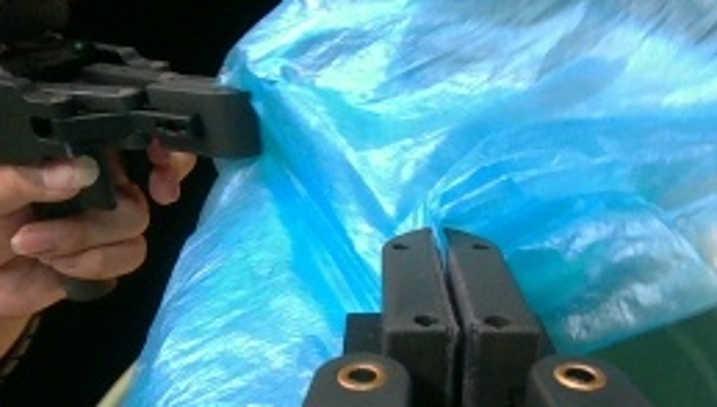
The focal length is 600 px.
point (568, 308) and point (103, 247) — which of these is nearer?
point (568, 308)

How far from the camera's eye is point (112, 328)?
1269mm

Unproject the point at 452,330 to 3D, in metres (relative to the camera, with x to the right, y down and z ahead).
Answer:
(0.013, 0.017, 0.079)

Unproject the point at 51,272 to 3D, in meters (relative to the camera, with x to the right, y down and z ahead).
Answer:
(-0.142, 0.032, 0.280)

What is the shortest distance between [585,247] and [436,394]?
61 mm

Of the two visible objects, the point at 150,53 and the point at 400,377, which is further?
the point at 150,53

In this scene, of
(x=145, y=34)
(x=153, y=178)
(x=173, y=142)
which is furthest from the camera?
(x=145, y=34)

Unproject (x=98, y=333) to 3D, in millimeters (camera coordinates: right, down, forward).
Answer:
(-547, 274, 1259)

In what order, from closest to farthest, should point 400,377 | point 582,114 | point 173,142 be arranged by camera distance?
point 400,377
point 582,114
point 173,142

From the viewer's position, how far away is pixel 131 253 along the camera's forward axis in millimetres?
277

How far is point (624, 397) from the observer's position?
66mm

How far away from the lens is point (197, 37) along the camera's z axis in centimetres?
114.4

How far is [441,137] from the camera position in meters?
0.164

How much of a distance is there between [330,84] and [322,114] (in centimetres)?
1.2

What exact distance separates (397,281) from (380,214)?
58mm

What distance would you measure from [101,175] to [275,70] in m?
0.087

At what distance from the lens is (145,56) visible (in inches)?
43.73

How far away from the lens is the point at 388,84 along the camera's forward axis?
0.588 feet

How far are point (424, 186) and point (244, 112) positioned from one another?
0.077 meters

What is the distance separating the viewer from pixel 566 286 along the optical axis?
0.415 feet

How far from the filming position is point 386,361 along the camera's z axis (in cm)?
7.4

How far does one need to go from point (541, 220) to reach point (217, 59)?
1119mm

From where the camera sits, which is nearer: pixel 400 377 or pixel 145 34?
pixel 400 377
